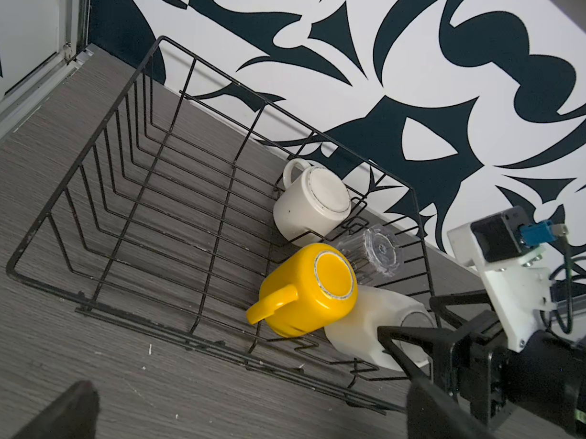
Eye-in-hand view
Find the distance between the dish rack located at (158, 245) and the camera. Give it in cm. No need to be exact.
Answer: 39 centimeters
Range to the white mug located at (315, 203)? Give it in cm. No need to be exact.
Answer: 41 centimeters
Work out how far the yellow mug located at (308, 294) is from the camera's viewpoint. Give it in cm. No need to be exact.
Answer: 32 centimeters
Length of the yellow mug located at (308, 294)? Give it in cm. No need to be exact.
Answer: 11 centimeters
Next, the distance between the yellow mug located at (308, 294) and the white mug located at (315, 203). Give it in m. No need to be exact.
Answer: 0.13 meters
